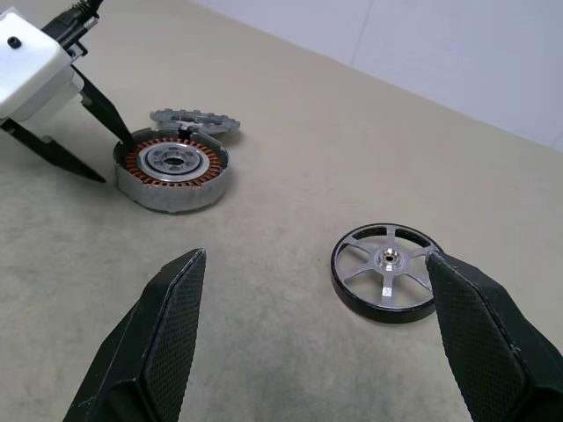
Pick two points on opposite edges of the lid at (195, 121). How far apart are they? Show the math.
Real span ≈ 9.1 cm
Edge pixels: (149, 116), (239, 126)
Span in the image = √((239 - 149)² + (126 - 116)²) = 91 px
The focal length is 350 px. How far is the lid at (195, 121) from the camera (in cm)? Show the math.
Distance from the camera = focal length × real span / span in the image = 350 × 9.1 / 91 = 35.0 cm
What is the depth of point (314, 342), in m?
0.212
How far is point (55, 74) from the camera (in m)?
0.175
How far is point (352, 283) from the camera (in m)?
0.244
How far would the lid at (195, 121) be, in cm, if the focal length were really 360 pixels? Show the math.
Distance from the camera = focal length × real span / span in the image = 360 × 9.1 / 91 = 36.0 cm
